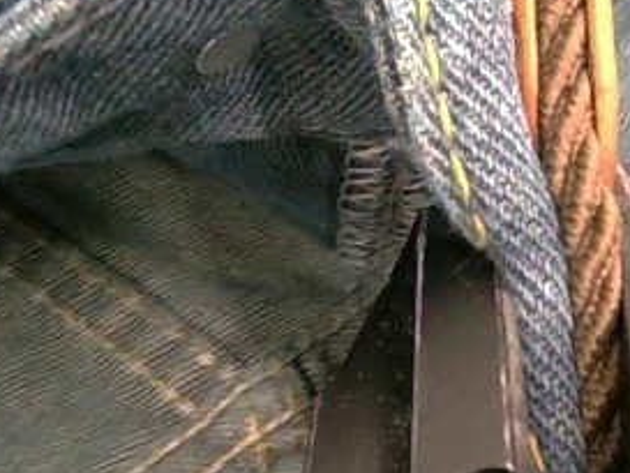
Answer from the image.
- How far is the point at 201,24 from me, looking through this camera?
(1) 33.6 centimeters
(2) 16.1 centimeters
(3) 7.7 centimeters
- (3) 7.7 centimeters
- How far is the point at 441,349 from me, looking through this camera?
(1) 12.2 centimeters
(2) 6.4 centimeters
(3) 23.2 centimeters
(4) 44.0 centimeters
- (2) 6.4 centimeters
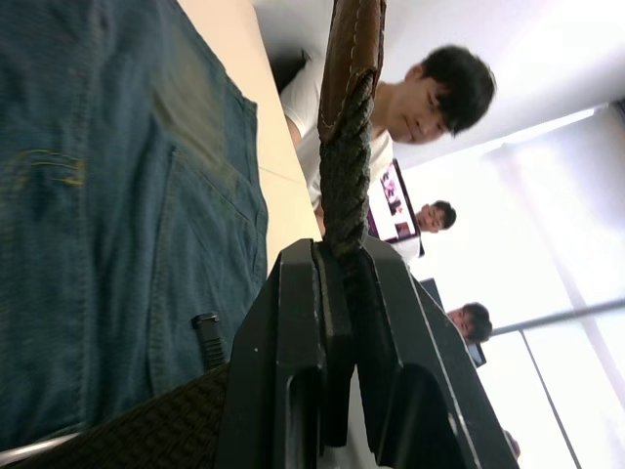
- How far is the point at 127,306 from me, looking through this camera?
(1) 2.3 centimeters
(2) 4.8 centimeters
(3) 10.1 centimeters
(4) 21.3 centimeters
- (4) 21.3 centimeters
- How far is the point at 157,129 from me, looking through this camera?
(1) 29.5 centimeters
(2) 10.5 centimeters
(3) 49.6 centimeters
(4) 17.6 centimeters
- (1) 29.5 centimeters
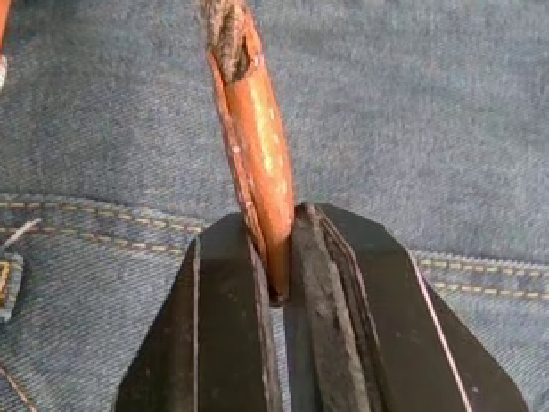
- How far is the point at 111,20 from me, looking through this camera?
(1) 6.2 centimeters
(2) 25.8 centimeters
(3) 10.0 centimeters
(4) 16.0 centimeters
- (4) 16.0 centimeters
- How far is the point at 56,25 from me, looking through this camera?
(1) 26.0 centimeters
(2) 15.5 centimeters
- (2) 15.5 centimeters
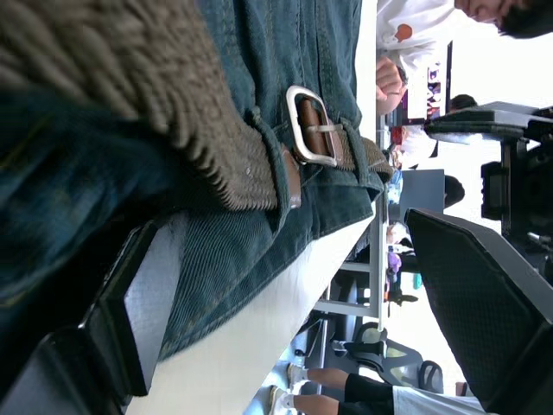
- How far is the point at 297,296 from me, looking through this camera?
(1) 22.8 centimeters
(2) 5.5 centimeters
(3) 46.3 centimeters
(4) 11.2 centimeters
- (1) 22.8 centimeters
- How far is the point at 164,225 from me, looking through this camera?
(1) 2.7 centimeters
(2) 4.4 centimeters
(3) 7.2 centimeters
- (3) 7.2 centimeters
